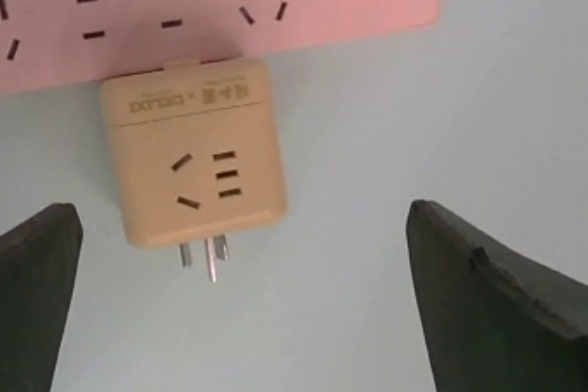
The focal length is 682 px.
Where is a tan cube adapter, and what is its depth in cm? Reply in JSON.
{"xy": [197, 153], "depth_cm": 22.3}
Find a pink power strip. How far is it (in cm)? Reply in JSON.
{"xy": [165, 9], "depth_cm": 24.8}
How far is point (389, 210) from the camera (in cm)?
29.8
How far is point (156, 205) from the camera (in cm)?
22.2
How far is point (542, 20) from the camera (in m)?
0.309
